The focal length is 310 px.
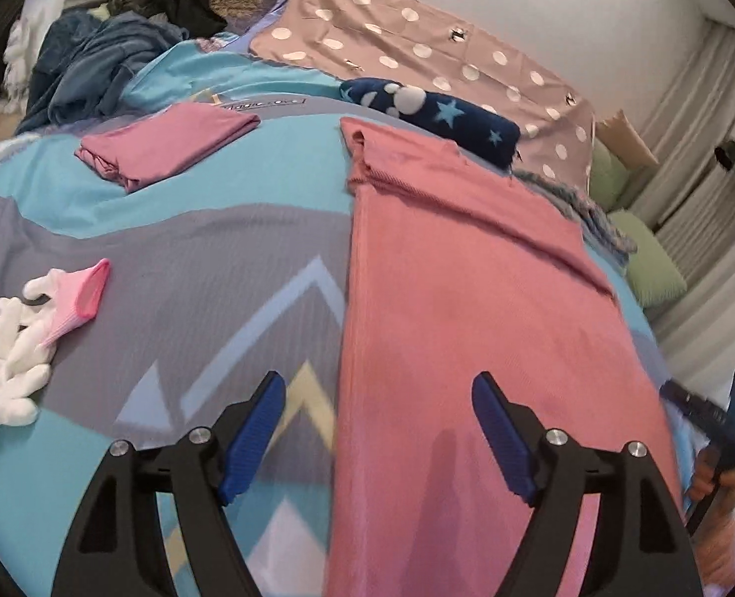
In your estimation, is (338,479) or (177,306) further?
(177,306)

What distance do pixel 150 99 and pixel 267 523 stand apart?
0.744m

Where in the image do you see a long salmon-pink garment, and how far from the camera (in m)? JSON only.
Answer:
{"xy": [452, 277], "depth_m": 0.192}

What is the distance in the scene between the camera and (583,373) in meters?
0.186

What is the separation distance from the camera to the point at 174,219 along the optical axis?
193mm

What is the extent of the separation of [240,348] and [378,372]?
63 mm

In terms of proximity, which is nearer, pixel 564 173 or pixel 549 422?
pixel 549 422

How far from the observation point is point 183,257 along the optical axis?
165 millimetres

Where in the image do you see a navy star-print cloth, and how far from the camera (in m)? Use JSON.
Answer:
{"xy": [437, 113], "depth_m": 0.468}

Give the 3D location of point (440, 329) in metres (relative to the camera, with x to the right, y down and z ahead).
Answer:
(0.039, 0.017, 0.160)

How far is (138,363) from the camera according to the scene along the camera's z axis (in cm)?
11.7

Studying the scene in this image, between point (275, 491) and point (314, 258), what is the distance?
4.88 inches

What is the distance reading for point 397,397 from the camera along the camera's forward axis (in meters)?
0.126

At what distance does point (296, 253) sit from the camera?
0.567 feet

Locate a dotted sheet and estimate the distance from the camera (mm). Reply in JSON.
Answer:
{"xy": [402, 44], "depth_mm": 817}

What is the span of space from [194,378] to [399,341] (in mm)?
97

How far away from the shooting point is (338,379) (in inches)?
5.11

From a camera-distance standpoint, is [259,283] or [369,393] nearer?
[369,393]

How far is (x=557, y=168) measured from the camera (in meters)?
0.984

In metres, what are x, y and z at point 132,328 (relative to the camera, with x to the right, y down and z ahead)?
(-0.128, 0.017, 0.130)
